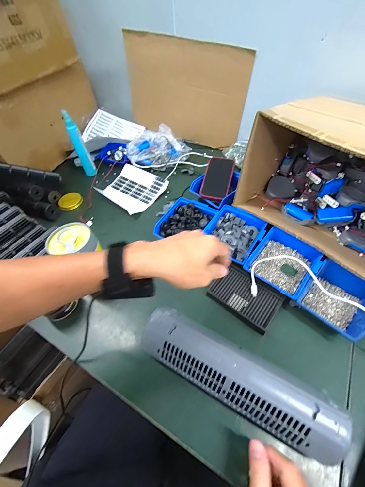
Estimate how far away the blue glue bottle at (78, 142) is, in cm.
72.1
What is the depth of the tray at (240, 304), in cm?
45.9
